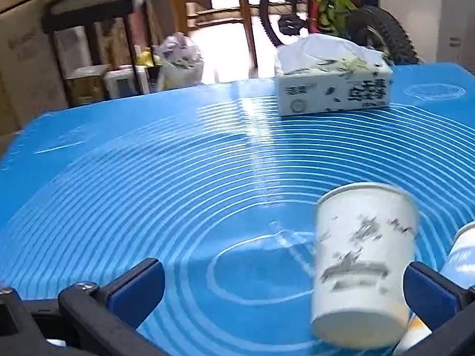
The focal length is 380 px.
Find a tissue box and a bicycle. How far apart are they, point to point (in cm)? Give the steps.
Tissue box: at (321, 74), depth ≈ 41.1 cm
Bicycle: at (338, 14), depth ≈ 93.5 cm
Offset across the image ≈ 31.7 cm
Depth offset = 93.5 - 41.1 = 52.4 cm
Straight-line distance = √(offset across the image² + depth offset²) = √(31.7² + 52.4²) = 61.2 cm
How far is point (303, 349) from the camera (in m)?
0.205
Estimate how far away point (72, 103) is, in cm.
73.9
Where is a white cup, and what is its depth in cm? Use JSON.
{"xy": [367, 222], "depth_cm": 20.4}
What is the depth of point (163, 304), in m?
0.234
